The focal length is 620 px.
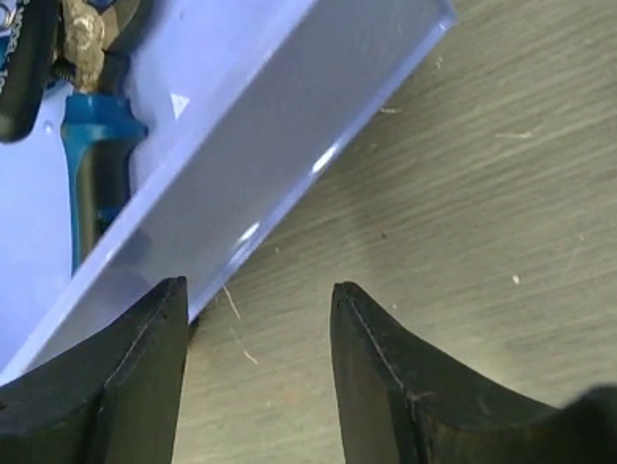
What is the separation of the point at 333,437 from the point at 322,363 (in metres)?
0.03

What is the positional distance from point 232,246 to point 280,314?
10.8 cm

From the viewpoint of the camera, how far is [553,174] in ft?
0.75

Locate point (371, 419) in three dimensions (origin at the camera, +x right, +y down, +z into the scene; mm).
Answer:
(9, 27, 90)

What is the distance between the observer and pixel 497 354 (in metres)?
0.24

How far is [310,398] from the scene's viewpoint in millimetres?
271

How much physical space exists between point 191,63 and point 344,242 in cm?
10.7

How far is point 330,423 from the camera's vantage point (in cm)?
26.9

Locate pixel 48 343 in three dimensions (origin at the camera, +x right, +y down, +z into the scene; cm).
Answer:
(-5.4, 2.3, 12.5)

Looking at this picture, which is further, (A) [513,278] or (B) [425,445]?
(A) [513,278]

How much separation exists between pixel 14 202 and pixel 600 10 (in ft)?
0.71

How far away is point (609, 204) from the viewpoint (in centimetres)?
22.3

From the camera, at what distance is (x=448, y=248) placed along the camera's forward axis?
0.24 m

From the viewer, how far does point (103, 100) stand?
0.18 metres

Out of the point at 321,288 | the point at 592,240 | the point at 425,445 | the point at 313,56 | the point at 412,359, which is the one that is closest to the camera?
the point at 425,445

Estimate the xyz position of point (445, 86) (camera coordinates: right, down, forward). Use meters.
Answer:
(0.053, -0.056, 0.241)

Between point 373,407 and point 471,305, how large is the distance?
16.2 cm

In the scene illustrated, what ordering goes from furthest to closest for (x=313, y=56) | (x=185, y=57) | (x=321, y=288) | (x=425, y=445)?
(x=321, y=288), (x=185, y=57), (x=313, y=56), (x=425, y=445)

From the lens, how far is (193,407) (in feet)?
0.97

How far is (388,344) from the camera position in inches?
3.98

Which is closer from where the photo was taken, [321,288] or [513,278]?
[513,278]

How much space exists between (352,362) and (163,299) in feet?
0.14
